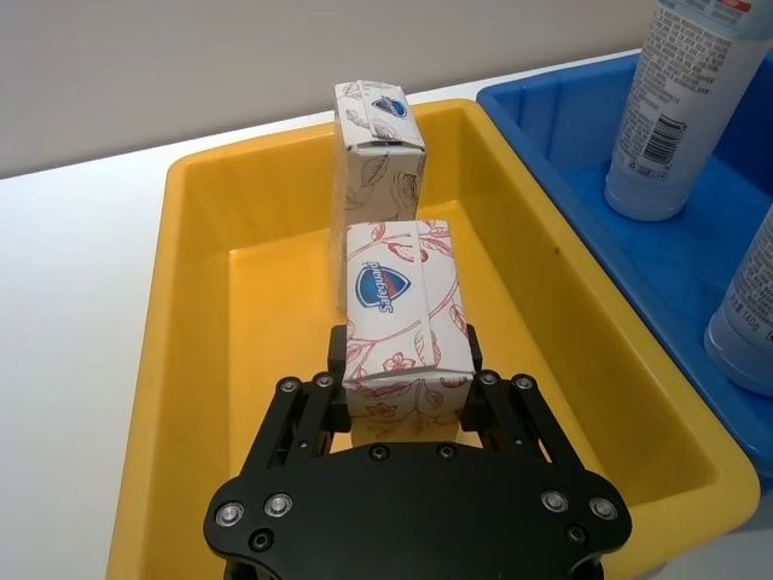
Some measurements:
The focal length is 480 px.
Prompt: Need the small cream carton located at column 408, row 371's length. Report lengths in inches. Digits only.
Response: 2.8

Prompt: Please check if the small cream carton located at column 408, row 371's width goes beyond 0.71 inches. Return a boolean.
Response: True

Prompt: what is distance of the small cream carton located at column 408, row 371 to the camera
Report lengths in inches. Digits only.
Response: 5.6

